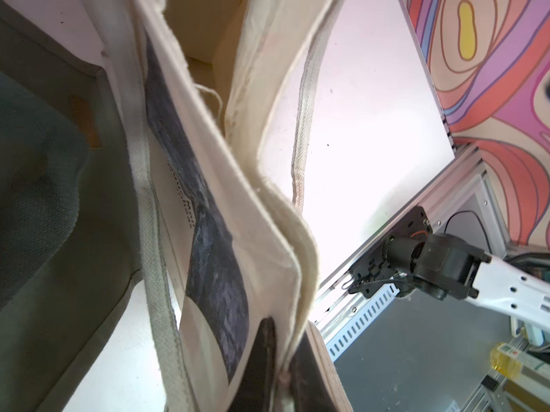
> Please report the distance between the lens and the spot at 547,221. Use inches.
~19.2 inches
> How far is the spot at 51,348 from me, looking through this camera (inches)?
~6.0 inches
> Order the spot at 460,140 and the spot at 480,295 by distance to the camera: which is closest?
the spot at 480,295
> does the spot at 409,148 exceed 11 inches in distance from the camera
yes
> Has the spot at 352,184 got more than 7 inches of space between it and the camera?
yes
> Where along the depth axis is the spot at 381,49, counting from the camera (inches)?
~16.5 inches
